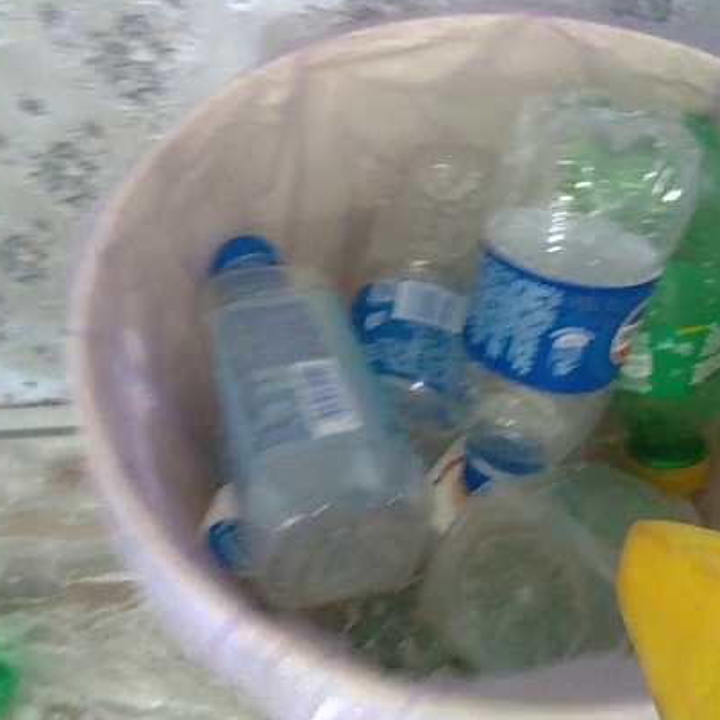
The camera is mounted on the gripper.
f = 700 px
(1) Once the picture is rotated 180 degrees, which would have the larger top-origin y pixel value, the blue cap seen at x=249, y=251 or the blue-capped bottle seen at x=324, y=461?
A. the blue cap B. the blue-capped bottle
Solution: A
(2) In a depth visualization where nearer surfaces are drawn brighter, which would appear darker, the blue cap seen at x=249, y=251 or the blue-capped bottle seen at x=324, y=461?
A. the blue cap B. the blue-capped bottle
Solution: A
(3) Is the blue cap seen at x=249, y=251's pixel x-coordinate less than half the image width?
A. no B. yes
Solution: B
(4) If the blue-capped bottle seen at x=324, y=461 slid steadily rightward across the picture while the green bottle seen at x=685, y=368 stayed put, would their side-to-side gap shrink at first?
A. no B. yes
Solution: B
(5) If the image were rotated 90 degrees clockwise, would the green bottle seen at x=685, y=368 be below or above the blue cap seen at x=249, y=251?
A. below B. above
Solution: A
